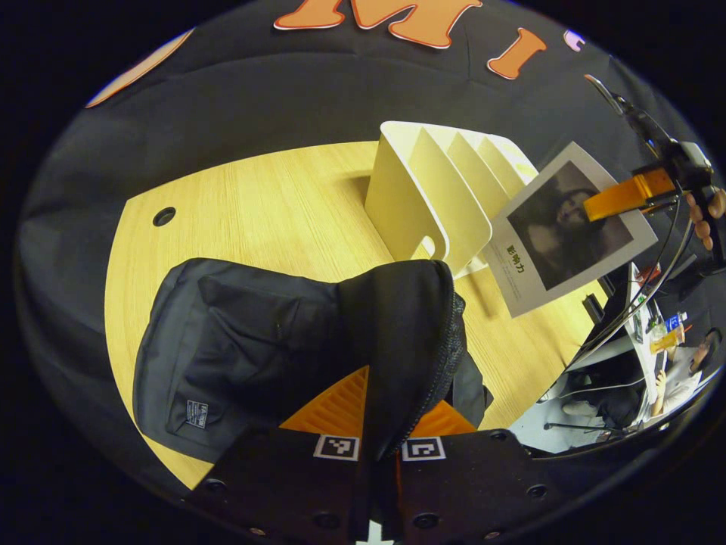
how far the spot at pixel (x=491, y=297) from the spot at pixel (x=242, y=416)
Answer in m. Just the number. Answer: 0.455
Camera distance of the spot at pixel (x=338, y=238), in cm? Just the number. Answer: 41.2
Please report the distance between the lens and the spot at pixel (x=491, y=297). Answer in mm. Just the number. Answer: 409
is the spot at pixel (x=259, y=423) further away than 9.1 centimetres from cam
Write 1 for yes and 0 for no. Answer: 1
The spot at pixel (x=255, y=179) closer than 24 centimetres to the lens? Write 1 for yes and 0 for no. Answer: 0
